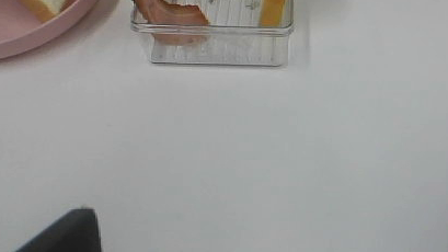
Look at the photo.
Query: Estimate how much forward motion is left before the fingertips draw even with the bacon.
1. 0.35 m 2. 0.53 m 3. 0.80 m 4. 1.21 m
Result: 1
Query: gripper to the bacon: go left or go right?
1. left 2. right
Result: 1
